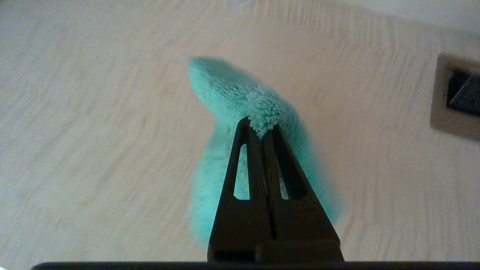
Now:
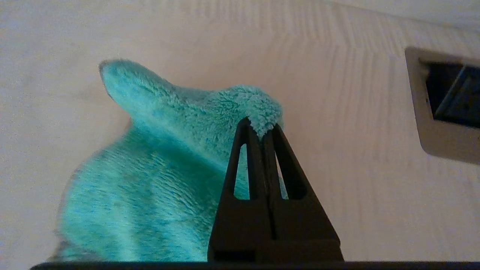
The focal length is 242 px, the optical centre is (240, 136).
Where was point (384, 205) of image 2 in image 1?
[393, 155]
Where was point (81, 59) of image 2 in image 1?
[216, 49]
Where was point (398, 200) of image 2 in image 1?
[404, 154]
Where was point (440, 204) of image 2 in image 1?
[432, 160]
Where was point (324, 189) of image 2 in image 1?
[357, 141]
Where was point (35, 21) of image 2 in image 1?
[188, 23]
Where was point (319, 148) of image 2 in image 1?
[358, 117]
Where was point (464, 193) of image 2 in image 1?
[452, 156]
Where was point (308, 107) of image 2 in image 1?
[355, 91]
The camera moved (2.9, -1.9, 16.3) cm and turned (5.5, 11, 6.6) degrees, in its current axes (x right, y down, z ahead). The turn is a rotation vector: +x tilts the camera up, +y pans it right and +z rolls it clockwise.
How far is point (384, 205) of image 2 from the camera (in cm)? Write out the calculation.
In image 1: (393, 155)
Lens distortion: small
Corrected for the turn = (393, 155) rotated by (-5.5, -11, -6.6) degrees = (338, 162)
Disparity in x = 338 - 384 = -46 px
Pixels from centre = 338 - 240 = 98 px
Depth = (focal length * move right - pixels from centre * move ahead) / disparity = (242 * 2.9 - 98 * 16.3) / (-46) = (701.8 - 1597.4) / (-46) = -895.6 / (-46) = 19.5 cm
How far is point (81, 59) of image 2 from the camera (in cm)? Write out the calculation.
In image 1: (216, 49)
Lens distortion: small
Corrected for the turn = (216, 49) rotated by (-5.5, -11, -6.6) degrees = (160, 77)
Disparity in x = 160 - 81 = 79 px
Pixels from centre = 160 - 240 = -80 px
Depth = (focal length * move right - pixels from centre * move ahead) / disparity = (242 * 2.9 - (-80) * 16.3) / 79 = (701.8 - (-1304)) / 79 = 2005.8 / 79 = 25.4 cm
